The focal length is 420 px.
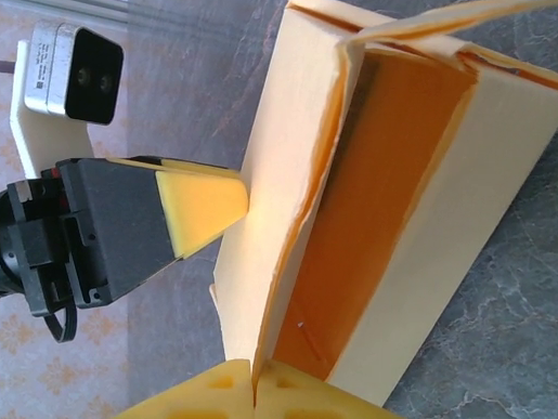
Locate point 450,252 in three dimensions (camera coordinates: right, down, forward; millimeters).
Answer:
(52, 13, 131)

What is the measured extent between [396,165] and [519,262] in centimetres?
5.1

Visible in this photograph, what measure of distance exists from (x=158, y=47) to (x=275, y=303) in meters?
0.48

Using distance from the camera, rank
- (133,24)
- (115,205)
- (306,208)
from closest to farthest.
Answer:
1. (306,208)
2. (115,205)
3. (133,24)

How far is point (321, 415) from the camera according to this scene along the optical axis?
0.07 metres

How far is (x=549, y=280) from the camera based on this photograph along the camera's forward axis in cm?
12.4

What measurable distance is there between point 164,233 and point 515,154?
12.2cm

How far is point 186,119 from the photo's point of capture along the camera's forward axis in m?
0.41

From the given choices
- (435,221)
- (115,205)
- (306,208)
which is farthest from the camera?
(115,205)

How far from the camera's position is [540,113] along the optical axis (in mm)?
112

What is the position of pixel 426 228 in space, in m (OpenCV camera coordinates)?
(0.042, 0.006, 0.122)

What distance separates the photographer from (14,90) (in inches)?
7.38

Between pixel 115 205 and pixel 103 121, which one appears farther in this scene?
pixel 103 121

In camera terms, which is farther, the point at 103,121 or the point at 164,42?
the point at 164,42

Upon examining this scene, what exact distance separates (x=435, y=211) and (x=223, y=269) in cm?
12.4

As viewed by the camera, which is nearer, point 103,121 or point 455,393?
point 455,393

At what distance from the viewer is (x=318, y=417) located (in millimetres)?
71

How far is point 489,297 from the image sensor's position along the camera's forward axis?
0.455ft

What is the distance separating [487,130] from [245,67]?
0.22m

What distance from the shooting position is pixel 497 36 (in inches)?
5.51

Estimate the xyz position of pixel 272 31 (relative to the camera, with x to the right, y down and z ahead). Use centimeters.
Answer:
(-0.4, -11.0, 26.6)

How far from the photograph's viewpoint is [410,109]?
0.11 m

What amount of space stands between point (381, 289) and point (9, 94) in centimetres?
72.1
